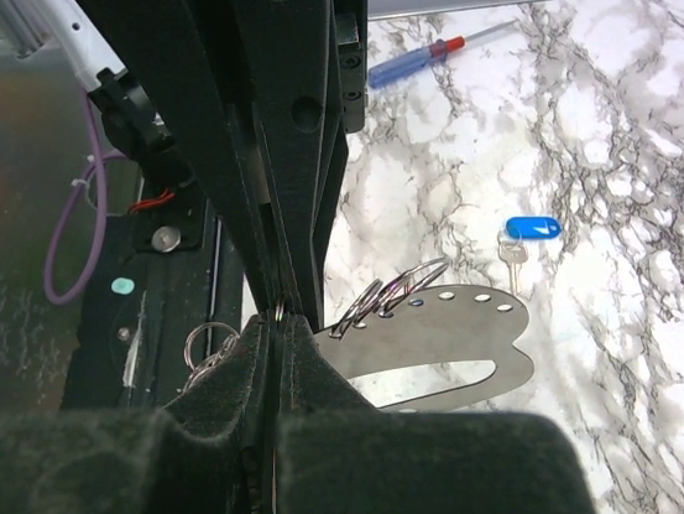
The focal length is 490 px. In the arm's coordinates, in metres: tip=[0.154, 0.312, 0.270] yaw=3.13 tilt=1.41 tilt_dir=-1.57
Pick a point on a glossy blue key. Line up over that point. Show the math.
Glossy blue key: at (520, 228)
Spot straight below the gripper: (334, 463)
Offset right in the image ~ 0.178 m
Offset up in the image ~ 0.192 m
Image right, in the arm's axes = (cos(yaw), sin(yaw)) = (cos(3.13), sin(3.13)) = (-1.000, 0.012)
Image up, in the arm's axes = (-sin(yaw), cos(yaw)) = (-0.012, -1.000)
Move = offset right * image right + offset up * image up = 0.178 * (-1.000, 0.012) + 0.192 * (-0.012, -1.000) = (-0.180, -0.190) m
New position = tip + move = (0.154, 0.312) + (-0.180, -0.190) = (-0.026, 0.122) m
Distance to move = sqrt((-0.180)**2 + (-0.190)**2) = 0.262 m
Lined up before the move (within 0.02 m)? 0.262 >= 0.02, so no
